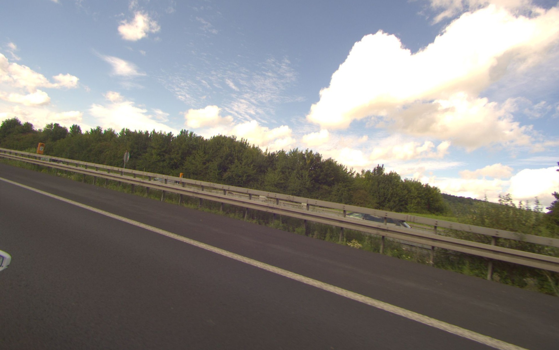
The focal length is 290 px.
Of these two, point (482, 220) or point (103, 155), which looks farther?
point (103, 155)

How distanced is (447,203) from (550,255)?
7342 centimetres

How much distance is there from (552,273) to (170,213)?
1053 cm

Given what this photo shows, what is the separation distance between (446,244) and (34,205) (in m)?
11.0

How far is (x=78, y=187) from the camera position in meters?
13.6

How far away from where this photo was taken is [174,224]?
310 inches

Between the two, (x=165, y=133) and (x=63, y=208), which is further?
(x=165, y=133)

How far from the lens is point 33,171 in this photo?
19159 millimetres

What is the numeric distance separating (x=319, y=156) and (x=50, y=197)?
5233cm

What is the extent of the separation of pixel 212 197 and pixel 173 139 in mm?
62344

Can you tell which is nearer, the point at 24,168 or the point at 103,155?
the point at 24,168

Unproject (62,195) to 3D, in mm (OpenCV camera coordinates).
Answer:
(-7899, 434, 10387)

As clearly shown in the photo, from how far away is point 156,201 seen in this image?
12561 millimetres

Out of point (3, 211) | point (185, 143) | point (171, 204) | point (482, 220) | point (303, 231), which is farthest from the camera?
point (185, 143)

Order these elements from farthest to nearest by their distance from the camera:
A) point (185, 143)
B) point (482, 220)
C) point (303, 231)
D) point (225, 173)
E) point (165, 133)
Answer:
1. point (165, 133)
2. point (185, 143)
3. point (225, 173)
4. point (303, 231)
5. point (482, 220)

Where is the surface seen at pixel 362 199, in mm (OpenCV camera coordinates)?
(16460, 3165, 57818)

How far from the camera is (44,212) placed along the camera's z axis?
7.21 meters

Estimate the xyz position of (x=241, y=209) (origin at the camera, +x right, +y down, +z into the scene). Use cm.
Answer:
(-171, 110, 1249)

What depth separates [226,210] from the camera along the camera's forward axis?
486 inches

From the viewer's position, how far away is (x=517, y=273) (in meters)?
7.18

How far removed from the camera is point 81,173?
18.9 metres

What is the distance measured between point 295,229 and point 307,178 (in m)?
46.8

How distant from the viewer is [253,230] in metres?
8.46
